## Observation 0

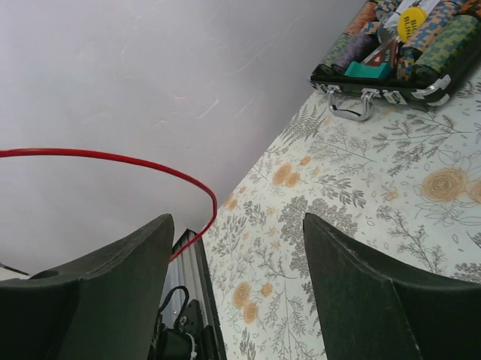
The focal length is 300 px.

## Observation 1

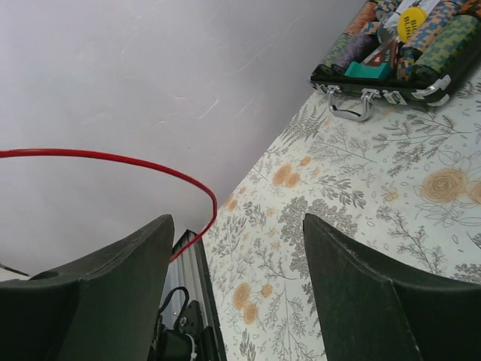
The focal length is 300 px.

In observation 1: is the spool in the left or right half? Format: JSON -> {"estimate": "right"}
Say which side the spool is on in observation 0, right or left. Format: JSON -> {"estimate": "right"}
